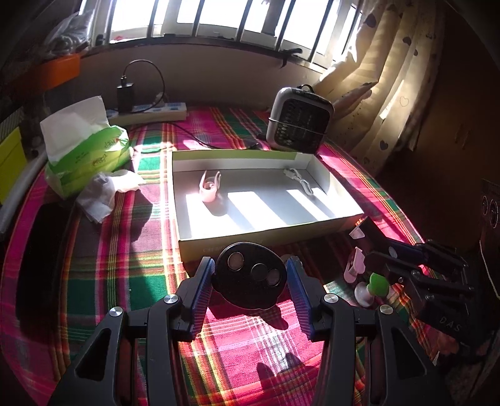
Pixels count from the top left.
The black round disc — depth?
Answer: 111 millimetres
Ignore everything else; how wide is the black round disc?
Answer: 45 millimetres
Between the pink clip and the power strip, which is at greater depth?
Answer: the power strip
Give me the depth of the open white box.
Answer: 183 millimetres
